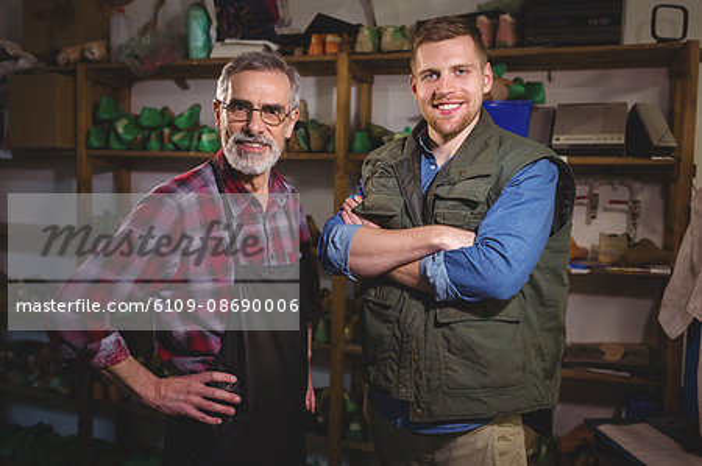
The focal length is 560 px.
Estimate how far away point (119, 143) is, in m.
3.268
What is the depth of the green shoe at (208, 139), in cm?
304.9
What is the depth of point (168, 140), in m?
3.152
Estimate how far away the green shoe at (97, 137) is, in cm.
329.5
